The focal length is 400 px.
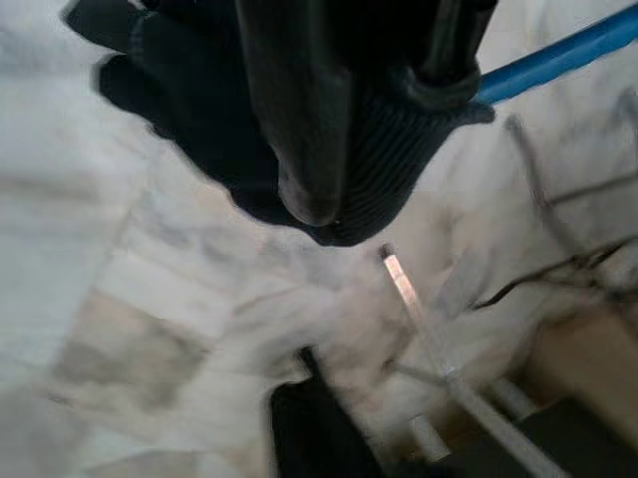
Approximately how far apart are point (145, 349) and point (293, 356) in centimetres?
37.0

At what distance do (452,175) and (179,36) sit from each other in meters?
0.944

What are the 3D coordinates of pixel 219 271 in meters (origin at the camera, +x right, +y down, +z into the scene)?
(-0.216, 0.055, 0.865)

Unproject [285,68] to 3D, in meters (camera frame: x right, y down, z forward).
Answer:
(-0.006, -0.032, 0.072)

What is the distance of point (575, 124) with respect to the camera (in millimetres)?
1085

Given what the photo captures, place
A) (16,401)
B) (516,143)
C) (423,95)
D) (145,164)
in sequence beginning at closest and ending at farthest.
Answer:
1. (423,95)
2. (145,164)
3. (16,401)
4. (516,143)

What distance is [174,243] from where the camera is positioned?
800 mm

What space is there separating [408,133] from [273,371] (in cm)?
106.8

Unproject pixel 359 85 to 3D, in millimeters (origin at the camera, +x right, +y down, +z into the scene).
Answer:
(7, -29, 73)

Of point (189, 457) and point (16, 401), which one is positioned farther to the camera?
point (189, 457)

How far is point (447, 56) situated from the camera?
2.64 inches

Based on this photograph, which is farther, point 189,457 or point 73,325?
point 189,457

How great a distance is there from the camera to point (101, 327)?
832 millimetres

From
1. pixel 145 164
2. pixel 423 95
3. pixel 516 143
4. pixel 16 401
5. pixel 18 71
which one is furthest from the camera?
pixel 516 143

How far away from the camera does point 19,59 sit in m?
0.587

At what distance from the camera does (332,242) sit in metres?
0.112

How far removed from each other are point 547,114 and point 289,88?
3.813ft

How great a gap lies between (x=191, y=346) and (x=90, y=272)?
28.5 cm

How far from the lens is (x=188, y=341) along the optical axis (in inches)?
36.31

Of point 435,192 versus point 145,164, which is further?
point 435,192

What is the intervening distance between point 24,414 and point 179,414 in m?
0.332

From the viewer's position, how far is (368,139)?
74 millimetres

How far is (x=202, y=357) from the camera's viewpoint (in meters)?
0.957
